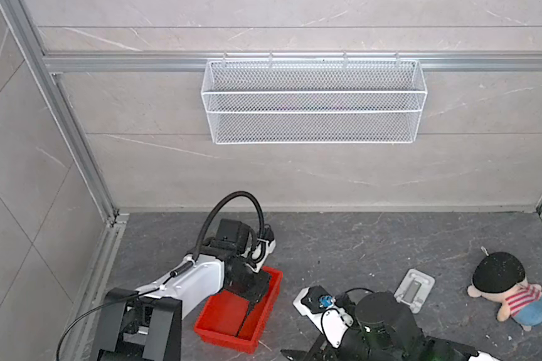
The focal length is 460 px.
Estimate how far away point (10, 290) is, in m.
0.86
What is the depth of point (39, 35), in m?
0.91
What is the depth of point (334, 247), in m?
1.16
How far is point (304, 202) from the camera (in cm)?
125.4
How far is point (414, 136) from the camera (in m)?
0.96
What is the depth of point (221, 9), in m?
0.87
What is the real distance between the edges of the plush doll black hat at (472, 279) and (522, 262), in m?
0.11
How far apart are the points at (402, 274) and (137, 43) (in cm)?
76.1
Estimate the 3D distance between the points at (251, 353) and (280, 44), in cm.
63.9
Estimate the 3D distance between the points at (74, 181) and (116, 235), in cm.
17.3
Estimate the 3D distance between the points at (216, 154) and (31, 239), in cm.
45.1
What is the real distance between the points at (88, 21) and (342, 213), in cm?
71.5
